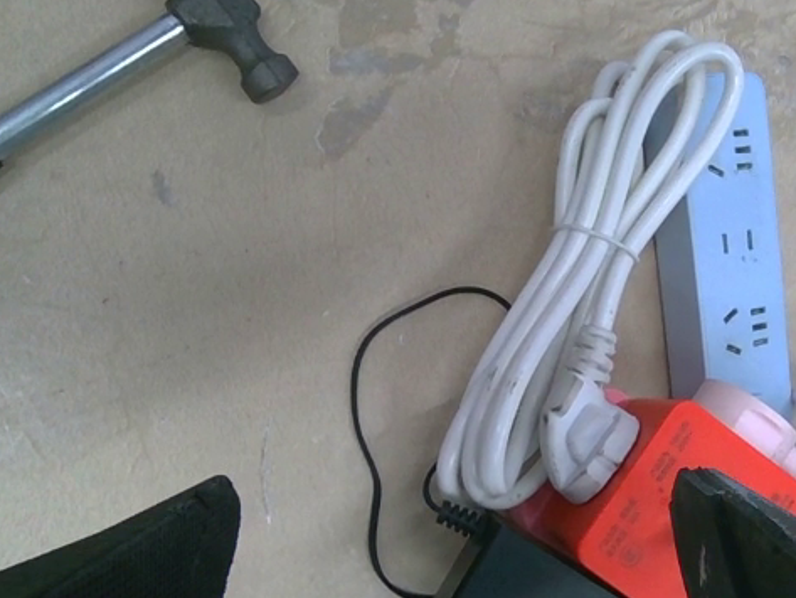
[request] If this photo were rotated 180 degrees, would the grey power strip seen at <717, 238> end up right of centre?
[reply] No
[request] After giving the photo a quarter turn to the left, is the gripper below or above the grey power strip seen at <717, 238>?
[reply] Below
